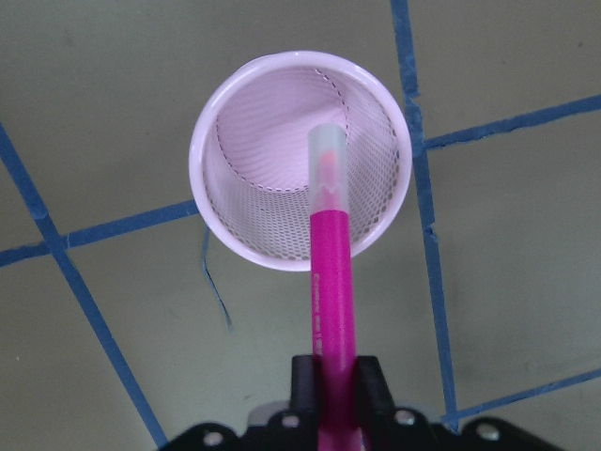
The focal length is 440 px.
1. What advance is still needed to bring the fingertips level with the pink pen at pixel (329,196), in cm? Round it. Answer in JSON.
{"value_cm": 2}
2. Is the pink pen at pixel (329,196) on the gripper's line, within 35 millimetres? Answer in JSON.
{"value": false}
